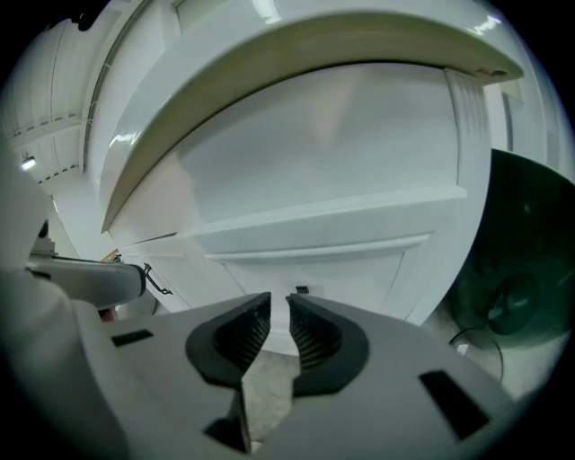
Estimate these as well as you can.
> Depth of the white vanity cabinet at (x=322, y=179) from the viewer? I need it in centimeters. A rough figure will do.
Somewhere near 8 centimeters.
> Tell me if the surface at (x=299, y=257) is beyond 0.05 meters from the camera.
Yes.
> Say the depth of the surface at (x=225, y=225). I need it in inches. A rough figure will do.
Depth: 5 inches.
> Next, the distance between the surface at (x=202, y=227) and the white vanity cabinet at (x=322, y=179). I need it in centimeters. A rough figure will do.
~13 centimeters
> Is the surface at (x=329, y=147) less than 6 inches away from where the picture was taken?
Yes.
